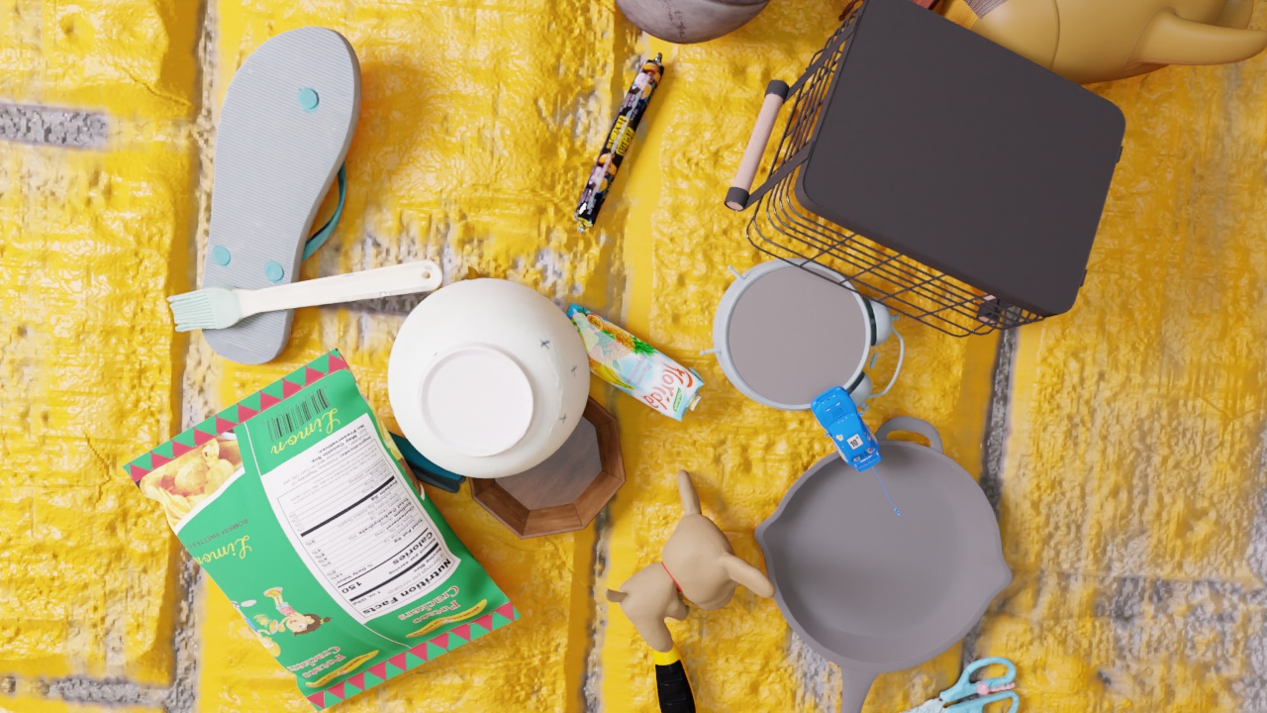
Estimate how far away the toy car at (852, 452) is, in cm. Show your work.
Opposite edges: (821, 393), (900, 513)
True span across the line of sight ≈ 11.1 cm
Span in pixels = √((900 − 821)² + (513 − 393)²) = 144 px
Focal length ≈ 910 px
Distance from the camera = focal length × true span / span in pixels = 910 × 11.1 / 144 = 70.1 cm
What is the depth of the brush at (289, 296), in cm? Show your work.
Opposite edges: (171, 311), (443, 277)
True span across the line of sight ≈ 20.9 cm
Span in pixels = √((443 − 171)² + (311 − 277)²) = 274 px
Distance from the camera = focal length × true span / span in pixels = 910 × 20.9 / 274 = 69.4 cm
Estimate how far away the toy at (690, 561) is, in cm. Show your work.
Opposite edges: (678, 471), (773, 596)
True span across the line of sight ≈ 12.4 cm
Span in pixels = √((773 − 678)² + (596 − 471)²) = 157 px
Distance from the camera = focal length × true span / span in pixels = 910 × 12.4 / 157 = 71.9 cm
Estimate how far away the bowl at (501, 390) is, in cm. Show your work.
Opposite edges: (388, 375), (590, 376)
True span across the line of sight ≈ 14.9 cm
Span in pixels = √((590 − 388)² + (376 − 375)²) = 202 px
Distance from the camera = focal length × true span / span in pixels = 910 × 14.9 / 202 = 67.1 cm
